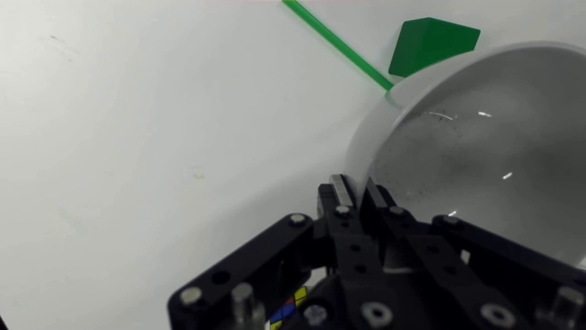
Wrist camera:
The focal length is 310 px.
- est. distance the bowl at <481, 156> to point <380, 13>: 16.8 centimetres.
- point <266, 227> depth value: 37.1 centimetres.
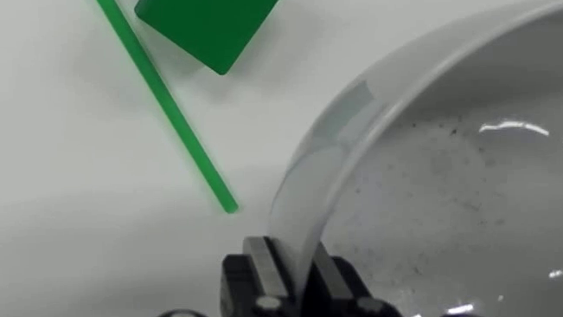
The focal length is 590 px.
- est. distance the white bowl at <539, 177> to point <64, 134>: 22.8 centimetres.
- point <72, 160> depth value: 32.3 centimetres.
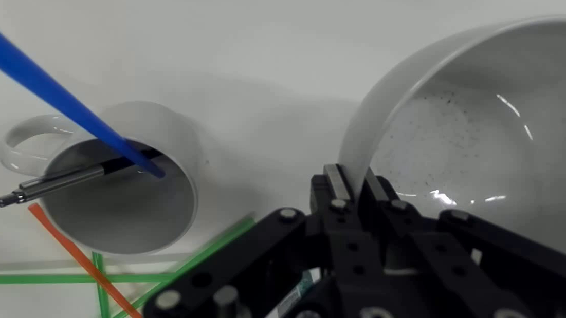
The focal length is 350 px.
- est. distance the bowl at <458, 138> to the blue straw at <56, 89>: 21.3 centimetres.
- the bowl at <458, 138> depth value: 22.1 centimetres.
